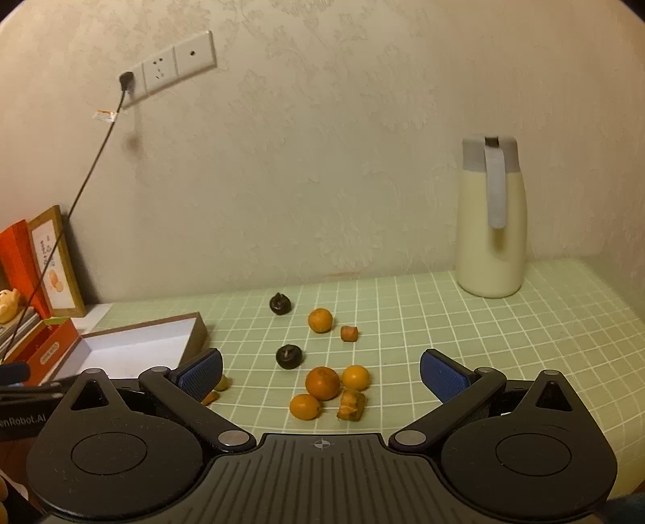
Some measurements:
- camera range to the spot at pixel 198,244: 64.5 centimetres
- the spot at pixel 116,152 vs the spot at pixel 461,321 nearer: the spot at pixel 461,321
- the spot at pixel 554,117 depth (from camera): 41.1 centimetres
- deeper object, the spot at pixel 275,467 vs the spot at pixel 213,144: the spot at pixel 213,144
